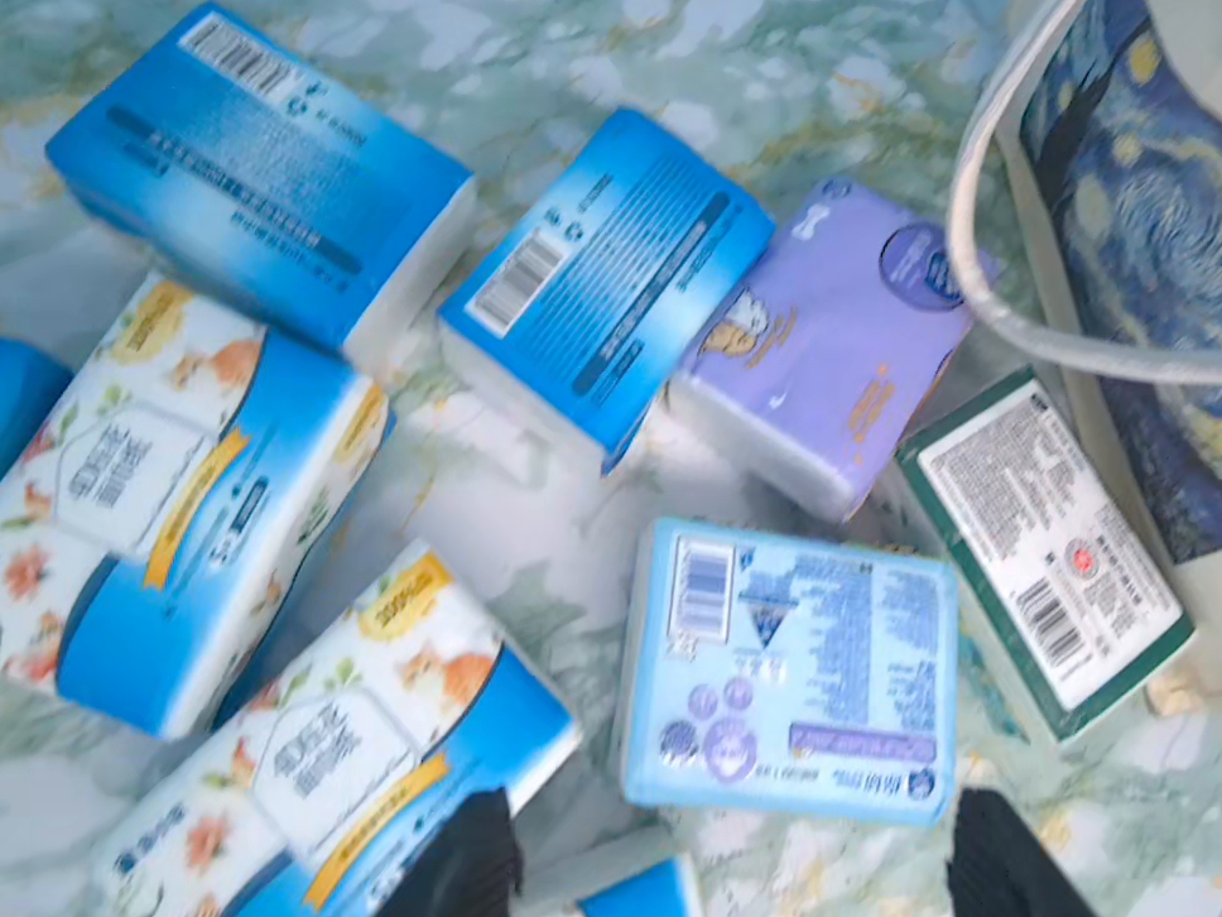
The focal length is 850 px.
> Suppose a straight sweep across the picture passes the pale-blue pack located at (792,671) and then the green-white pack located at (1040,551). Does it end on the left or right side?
right
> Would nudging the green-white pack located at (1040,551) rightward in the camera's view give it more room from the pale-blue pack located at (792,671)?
yes
